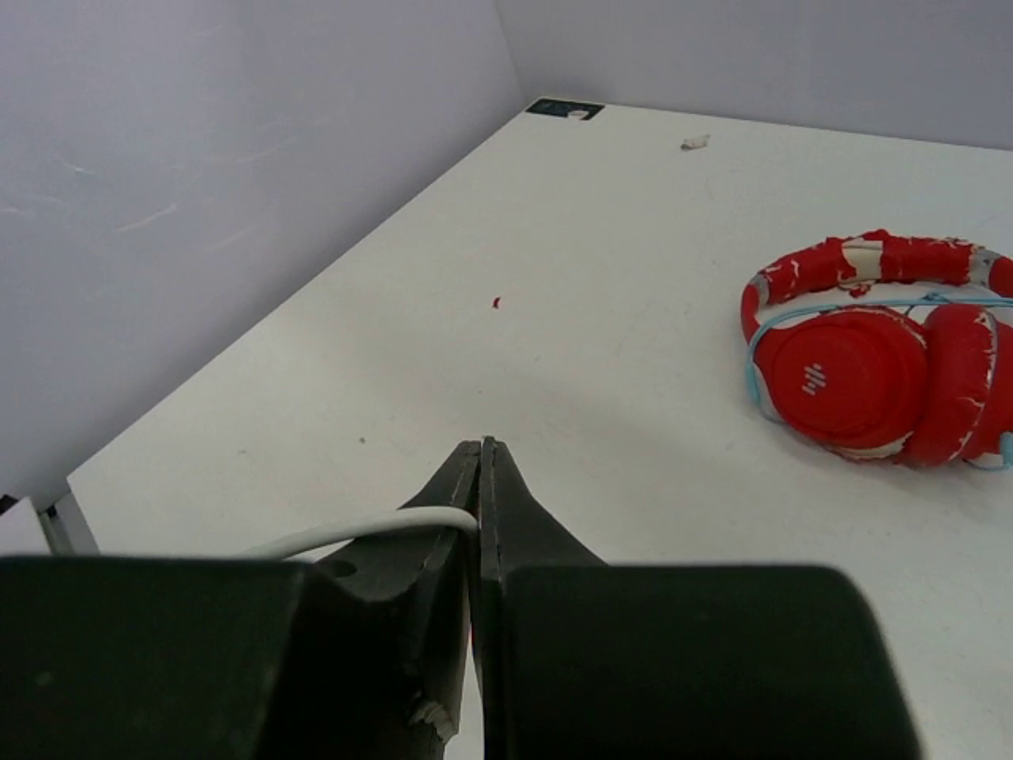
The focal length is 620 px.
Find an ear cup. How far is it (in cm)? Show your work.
Position in the image: (961, 331)
Opposite edges: (940, 462), (967, 304)
Size in the image = √((967 − 940)² + (462 − 304)²) = 160 px
Physical size ≈ 8.1 cm
Depth = focal length × physical size ÷ size in the image = 620 × 8.1 ÷ 160 = 31.4 cm
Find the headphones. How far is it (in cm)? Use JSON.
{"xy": [877, 383], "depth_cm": 31.1}
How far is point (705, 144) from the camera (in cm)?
61.9
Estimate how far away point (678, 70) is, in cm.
64.4
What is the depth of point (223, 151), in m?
0.604
